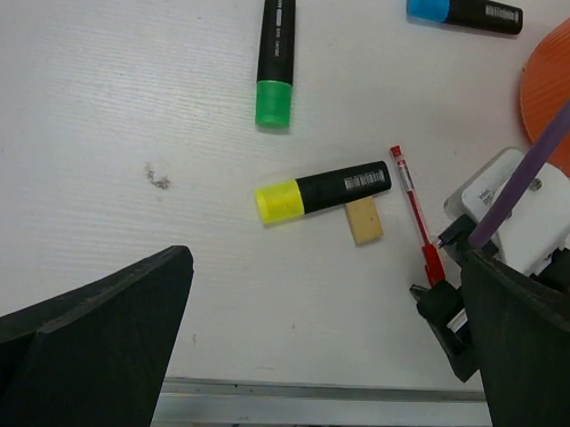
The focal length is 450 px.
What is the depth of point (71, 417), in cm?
8.6
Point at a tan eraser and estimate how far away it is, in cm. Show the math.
Pixel: (363, 220)
Edge pixels: (357, 200), (370, 241)
Size in the image = sqrt((370 - 357)**2 + (241 - 200)**2) = 43 px
Actual size ~ 3.3 cm
Distance = focal length * actual size / size in the image = 450 * 3.3 / 43 = 34.5 cm
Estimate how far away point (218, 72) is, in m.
0.340
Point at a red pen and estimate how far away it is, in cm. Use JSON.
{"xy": [434, 270], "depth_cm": 35.7}
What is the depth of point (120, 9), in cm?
32.9
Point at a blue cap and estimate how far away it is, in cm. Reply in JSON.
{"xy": [427, 3], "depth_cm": 36.3}
